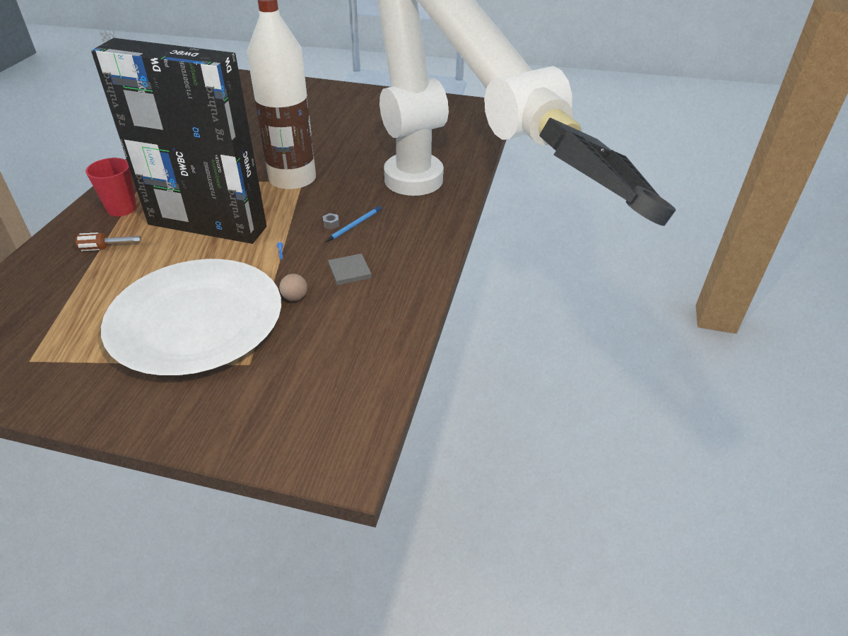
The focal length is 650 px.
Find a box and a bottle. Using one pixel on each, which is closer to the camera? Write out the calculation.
Box: at (184, 136), depth ≈ 95.3 cm
Bottle: at (281, 99), depth ≈ 107.2 cm
Depths: 95.3 < 107.2
Closer: box
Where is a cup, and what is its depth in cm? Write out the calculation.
Location: (113, 186)
Opposite edges: (103, 159), (122, 215)
Apparent size = √((122 - 103)² + (215 - 159)²) = 59 px
Actual size ≈ 9.9 cm
Depth = focal length × actual size / apparent size = 650 × 9.9 / 59 = 109.1 cm
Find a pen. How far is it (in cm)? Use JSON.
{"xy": [354, 223], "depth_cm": 109.4}
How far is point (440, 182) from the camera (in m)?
1.184
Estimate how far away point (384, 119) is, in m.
1.126
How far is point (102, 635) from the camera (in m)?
1.347
